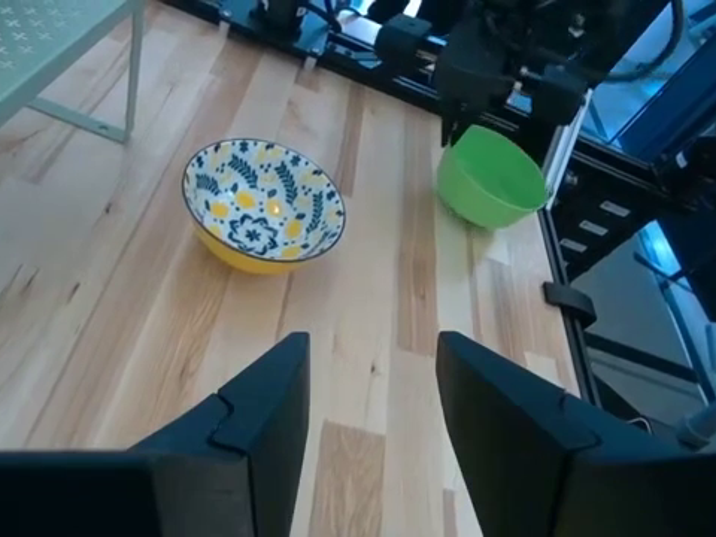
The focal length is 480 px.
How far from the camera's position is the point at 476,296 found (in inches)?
18.02

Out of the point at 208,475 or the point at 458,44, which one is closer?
the point at 208,475

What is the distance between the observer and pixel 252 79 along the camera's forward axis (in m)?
0.528

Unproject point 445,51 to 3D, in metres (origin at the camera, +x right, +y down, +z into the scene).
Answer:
(0.069, -0.172, 0.388)

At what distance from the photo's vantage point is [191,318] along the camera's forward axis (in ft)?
1.081

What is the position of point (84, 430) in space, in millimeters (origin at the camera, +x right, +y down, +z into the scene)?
(-154, 91, 262)

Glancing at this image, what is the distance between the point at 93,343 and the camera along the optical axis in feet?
0.959

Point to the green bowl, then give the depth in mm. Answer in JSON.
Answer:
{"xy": [492, 178], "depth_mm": 568}

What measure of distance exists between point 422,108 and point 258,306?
0.396m

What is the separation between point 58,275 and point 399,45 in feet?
1.102

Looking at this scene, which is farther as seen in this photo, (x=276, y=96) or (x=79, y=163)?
(x=276, y=96)

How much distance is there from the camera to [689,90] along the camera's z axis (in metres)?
2.564

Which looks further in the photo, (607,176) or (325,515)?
(607,176)

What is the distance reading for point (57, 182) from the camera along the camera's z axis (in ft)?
1.149

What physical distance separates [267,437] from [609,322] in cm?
215.1

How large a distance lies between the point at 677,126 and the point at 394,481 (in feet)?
9.538

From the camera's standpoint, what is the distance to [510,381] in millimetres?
80

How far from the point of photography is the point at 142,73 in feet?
1.516
